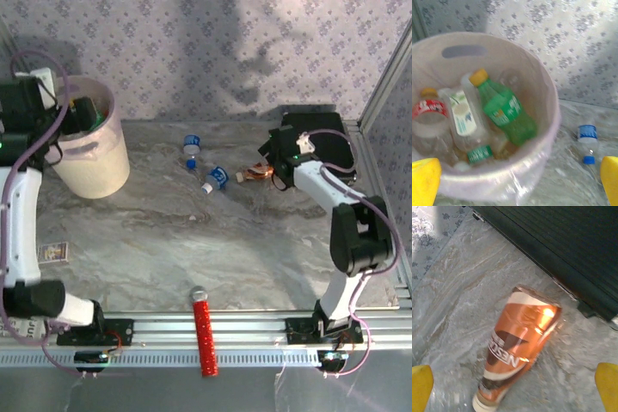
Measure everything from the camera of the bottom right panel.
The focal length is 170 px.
the brownish-orange plastic bottle at column 518, row 343 horizontal offset from tool tip (centimetres; count left as positive) = -0.5
the flat black case at column 580, row 257 L/R of the jaws = right
forward TCP travel left to the flat black case at column 580, row 257 (centimetres) = 7.3
the brownish-orange plastic bottle at column 518, row 343 ahead of fingertips along the tool axis (centimetres) = 6.4
